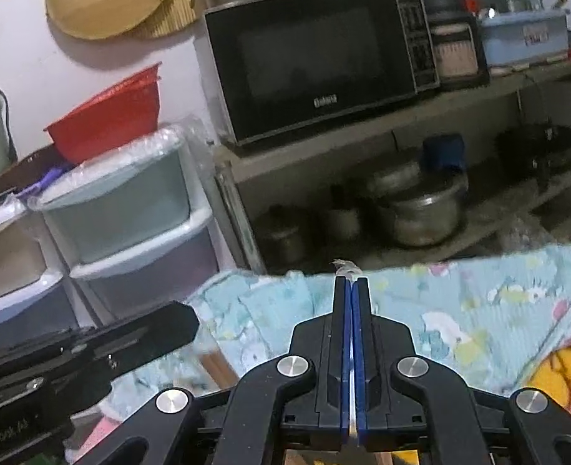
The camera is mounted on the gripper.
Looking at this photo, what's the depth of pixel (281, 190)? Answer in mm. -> It's roughly 1097 millimetres from the lens.
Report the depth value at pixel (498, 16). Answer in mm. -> Somewhere near 774 millimetres.
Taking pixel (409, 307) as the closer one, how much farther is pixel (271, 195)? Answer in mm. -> It's 633 millimetres deeper.
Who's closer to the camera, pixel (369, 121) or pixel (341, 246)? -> Pixel (369, 121) is the nearer one.
